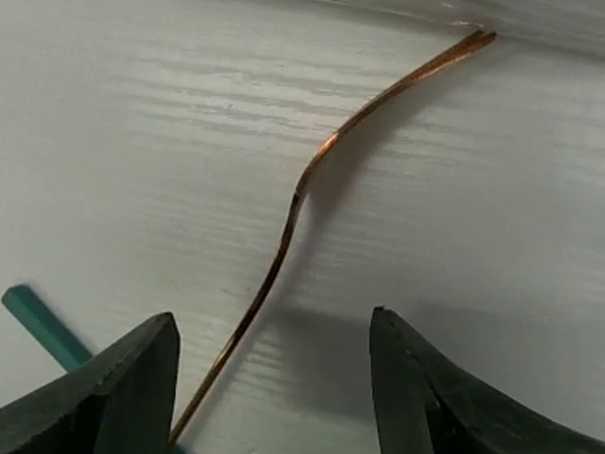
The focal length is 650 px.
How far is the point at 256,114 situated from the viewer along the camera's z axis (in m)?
0.17

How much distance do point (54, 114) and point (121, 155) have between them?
2.5 cm

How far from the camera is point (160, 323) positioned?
13.5cm

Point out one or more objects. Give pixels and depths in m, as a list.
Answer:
- table (586, 254): 0.144 m
- thin brown utensil (303, 181): 0.161 m
- teal stick (57, 337): 0.187 m

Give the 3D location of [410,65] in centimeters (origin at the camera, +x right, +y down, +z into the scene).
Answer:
(2.5, -3.8, 15.2)

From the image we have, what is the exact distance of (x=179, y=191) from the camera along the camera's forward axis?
0.17m

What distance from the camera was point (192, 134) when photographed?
17.1cm

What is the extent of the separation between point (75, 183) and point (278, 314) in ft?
0.23

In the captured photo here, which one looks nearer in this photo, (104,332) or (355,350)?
(355,350)

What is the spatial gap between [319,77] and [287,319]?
62 mm

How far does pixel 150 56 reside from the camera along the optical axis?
0.567ft

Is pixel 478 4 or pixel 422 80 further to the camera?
pixel 422 80

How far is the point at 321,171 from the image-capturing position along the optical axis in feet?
0.53

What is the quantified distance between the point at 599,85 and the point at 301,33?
6.9 centimetres

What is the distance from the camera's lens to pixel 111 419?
92mm

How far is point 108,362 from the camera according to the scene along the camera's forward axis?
4.31 inches

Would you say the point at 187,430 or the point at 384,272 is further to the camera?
the point at 187,430

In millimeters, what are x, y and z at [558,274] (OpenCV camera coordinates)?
(58, 11, 146)
